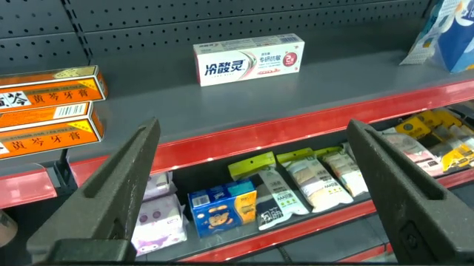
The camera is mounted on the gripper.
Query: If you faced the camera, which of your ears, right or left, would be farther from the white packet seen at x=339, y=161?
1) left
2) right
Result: 2)
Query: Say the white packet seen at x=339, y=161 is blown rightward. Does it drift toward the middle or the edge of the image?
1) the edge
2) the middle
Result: 1)
